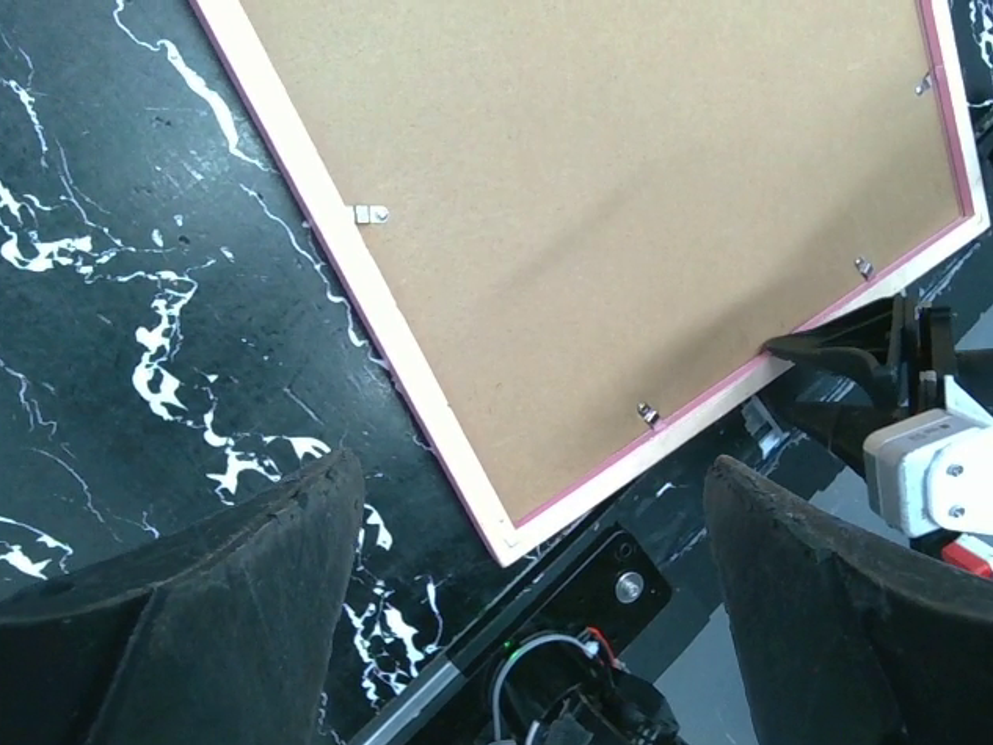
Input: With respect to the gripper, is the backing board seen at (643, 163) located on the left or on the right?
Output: right
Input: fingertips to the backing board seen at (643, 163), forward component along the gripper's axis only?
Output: around 10.2 in
